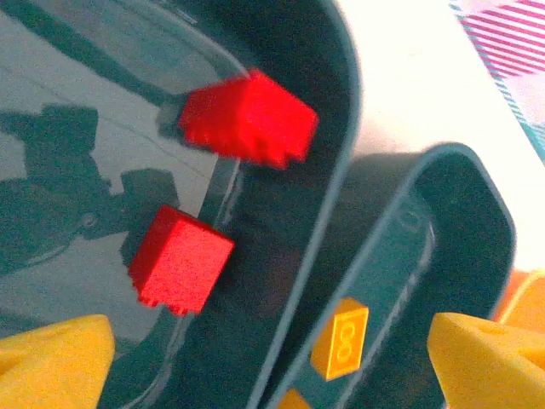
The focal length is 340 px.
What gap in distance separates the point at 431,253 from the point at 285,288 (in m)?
0.202

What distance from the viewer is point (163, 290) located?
15.2cm

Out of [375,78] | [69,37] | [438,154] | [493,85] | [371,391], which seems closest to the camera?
[69,37]

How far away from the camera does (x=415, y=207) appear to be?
0.907 feet

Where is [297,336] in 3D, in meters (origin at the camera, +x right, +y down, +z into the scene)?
(0.015, 0.065, 0.165)

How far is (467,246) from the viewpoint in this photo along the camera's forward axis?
0.275m

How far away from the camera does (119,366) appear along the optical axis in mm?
180

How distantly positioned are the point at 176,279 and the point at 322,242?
0.085 m

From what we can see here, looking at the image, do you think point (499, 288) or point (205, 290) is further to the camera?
point (499, 288)

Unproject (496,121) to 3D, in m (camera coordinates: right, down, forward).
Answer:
(0.231, -0.085, 0.333)

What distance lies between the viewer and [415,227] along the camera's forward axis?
287 millimetres

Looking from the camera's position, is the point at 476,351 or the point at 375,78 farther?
the point at 375,78

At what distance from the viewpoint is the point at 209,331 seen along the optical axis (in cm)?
18.7

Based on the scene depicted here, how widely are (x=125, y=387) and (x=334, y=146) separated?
0.171 metres

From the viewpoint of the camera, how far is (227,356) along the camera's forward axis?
17.0cm

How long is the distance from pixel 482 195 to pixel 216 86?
0.624ft

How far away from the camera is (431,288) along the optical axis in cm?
29.2

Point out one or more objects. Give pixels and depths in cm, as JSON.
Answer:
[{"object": "yellow brick", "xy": [341, 338], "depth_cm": 23.5}]
